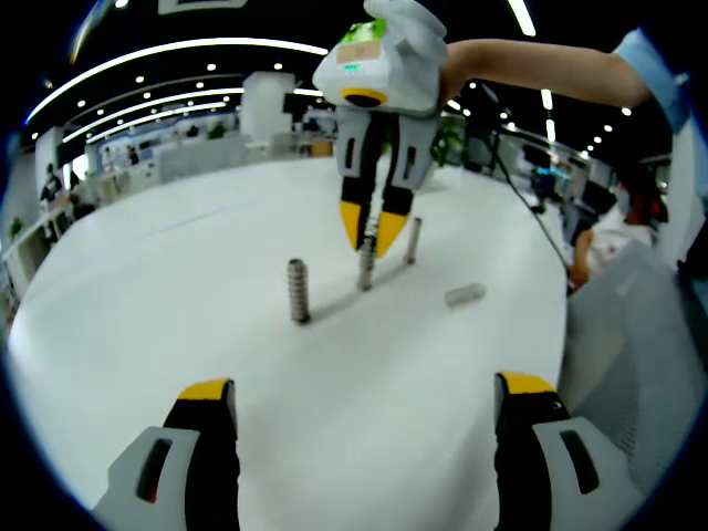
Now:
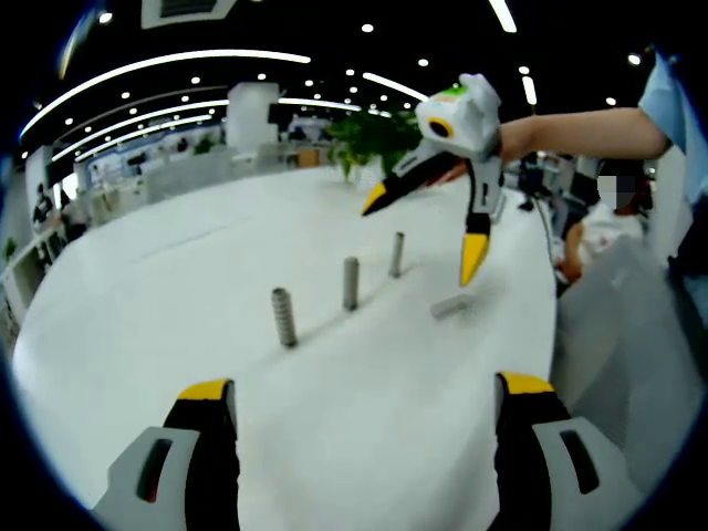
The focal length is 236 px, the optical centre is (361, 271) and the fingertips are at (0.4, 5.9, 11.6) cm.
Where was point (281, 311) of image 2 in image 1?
[296, 283]
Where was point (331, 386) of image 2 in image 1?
[343, 366]
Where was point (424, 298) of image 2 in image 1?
[437, 285]
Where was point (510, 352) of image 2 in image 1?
[520, 346]
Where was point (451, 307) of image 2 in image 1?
[464, 296]
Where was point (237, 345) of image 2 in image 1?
[246, 321]
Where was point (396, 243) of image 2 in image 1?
[413, 229]
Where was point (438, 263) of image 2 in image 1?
[453, 252]
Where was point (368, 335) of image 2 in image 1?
[381, 318]
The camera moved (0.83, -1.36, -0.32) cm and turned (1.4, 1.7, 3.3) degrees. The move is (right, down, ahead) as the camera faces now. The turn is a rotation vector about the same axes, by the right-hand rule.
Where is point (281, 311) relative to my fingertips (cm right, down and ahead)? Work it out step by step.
In image 1: (296, 283)
Lens distortion: too large to triangulate
Depth ≈ 17.0 cm
Right of the camera ≈ -6.0 cm
Down from the camera ≈ 3.1 cm
Offset = (right, down, depth) - fingertips = (-6.0, 3.1, 17.0) - (0.4, 5.9, 11.6) = (-6.4, -2.8, 5.4) cm
Between the fingers? no
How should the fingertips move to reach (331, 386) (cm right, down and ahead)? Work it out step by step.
In image 1: (343, 366)
Lens distortion: too large to triangulate
Depth ≈ 16.4 cm
Right of the camera ≈ -2.3 cm
Down from the camera ≈ 8.8 cm
Offset = (right, down, depth) - fingertips = (-2.3, 8.8, 16.4) - (0.4, 5.9, 11.6) = (-2.7, 2.9, 4.8) cm
Between the fingers? no
